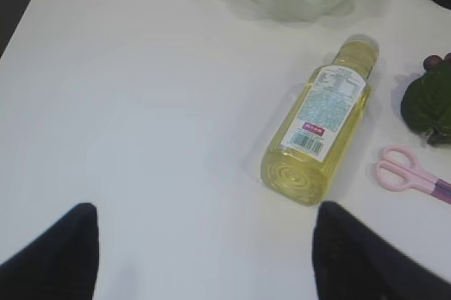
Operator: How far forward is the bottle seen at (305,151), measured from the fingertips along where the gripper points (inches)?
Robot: 9 in
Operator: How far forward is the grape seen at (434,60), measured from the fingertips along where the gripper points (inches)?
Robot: 13 in
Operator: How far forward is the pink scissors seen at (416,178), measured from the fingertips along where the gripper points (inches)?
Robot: 10 in
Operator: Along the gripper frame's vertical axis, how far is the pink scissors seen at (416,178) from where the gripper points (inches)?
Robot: 5 in down
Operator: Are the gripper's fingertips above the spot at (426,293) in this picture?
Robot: Yes
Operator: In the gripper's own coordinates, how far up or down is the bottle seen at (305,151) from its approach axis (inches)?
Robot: 3 in down
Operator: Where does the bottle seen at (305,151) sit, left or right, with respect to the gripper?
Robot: Right
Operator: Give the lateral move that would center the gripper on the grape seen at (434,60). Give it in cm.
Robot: 24 cm right
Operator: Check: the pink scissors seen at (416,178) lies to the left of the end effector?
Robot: No
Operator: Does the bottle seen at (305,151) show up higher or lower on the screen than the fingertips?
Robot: Higher
